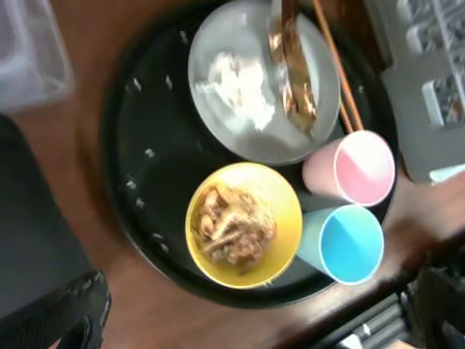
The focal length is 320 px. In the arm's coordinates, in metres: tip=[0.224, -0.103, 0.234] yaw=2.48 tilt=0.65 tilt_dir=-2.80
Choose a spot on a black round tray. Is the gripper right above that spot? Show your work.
Black round tray: pixel (163, 153)
Where the gripper would land: (171, 225)
Gap right in the picture ~ -0.011 m
Gap up in the picture ~ 0.074 m
Picture right, in the arm's axes = (cos(yaw), sin(yaw)) = (cos(2.48), sin(2.48)) = (-0.789, 0.614)
Picture up, in the arm's axes = (-sin(yaw), cos(yaw)) = (-0.614, -0.789)
Move = gap right * picture right + gap up * picture up = -0.011 * (-0.789, 0.614) + 0.074 * (-0.614, -0.789) = (-0.037, -0.065) m
Target = tip + move = (0.224, -0.103) + (-0.037, -0.065) = (0.187, -0.168) m
Distance to move = sqrt((-0.037)**2 + (-0.065)**2) = 0.075 m
Lined up (within 0.02 m)? 0.075 >= 0.02, so no
